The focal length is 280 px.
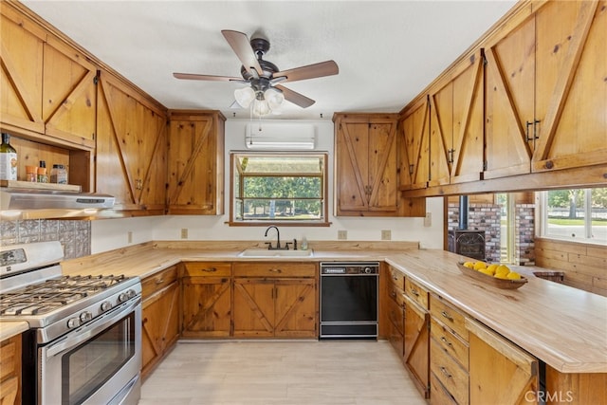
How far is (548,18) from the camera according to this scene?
1.39m

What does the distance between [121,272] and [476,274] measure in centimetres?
279

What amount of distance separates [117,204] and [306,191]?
2.19 meters

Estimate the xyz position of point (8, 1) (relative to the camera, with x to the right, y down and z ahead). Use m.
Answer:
(-1.62, -1.10, 1.53)

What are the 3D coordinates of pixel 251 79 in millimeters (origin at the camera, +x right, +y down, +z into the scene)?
(-363, -865, 1963)

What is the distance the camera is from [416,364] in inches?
89.5

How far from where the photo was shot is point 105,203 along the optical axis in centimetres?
195

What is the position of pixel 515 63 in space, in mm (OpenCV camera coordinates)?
(1220, -802, 1610)

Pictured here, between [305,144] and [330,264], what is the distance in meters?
1.56

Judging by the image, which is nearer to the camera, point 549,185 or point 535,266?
point 549,185

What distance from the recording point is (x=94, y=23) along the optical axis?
172 cm

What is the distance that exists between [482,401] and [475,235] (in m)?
3.96

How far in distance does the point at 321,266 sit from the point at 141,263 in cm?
180

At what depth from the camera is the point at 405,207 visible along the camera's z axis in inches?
134

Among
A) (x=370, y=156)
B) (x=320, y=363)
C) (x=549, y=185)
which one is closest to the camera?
(x=549, y=185)

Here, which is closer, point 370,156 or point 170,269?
point 170,269

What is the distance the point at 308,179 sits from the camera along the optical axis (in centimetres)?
385

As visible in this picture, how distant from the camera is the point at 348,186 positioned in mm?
3416

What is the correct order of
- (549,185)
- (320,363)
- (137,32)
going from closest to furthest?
(549,185) → (137,32) → (320,363)

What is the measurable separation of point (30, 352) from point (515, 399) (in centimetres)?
223

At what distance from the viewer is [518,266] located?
4996 millimetres

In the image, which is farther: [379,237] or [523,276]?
[379,237]

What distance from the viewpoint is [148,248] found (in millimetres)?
3473
